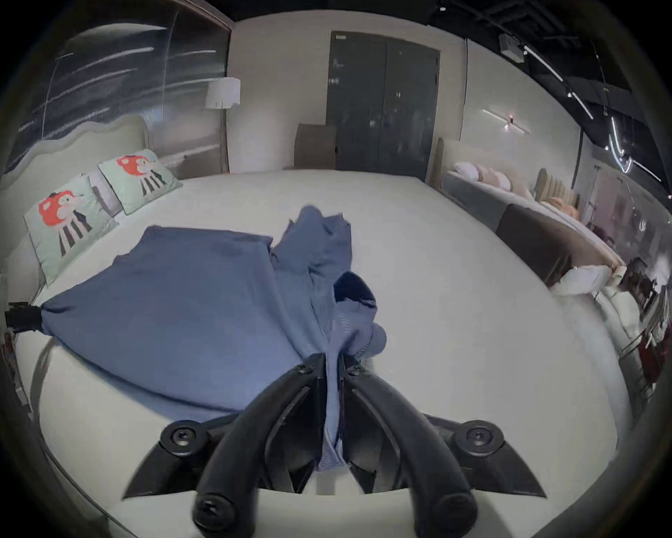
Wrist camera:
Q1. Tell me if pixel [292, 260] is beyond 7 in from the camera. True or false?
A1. true

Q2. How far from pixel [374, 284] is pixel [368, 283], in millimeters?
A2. That's roughly 9 mm.

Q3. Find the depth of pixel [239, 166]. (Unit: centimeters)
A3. Its depth is about 229.1 cm.

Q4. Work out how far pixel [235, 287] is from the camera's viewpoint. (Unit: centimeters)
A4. 22.8 cm from the camera.

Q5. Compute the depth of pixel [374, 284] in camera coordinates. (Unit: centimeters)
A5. Maybe 28.8 cm.

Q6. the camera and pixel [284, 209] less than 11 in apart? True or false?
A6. false

